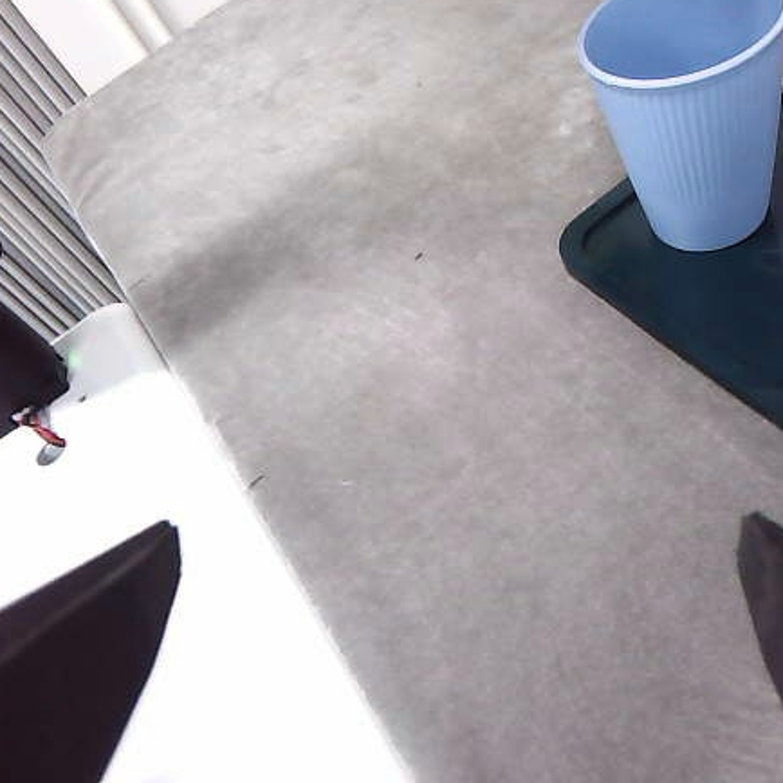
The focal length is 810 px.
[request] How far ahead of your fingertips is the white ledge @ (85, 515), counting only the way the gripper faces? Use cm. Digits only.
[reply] 26.8
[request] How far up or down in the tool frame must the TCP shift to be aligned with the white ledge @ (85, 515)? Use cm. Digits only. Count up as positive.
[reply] -16.7
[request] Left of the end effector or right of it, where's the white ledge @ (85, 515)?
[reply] left
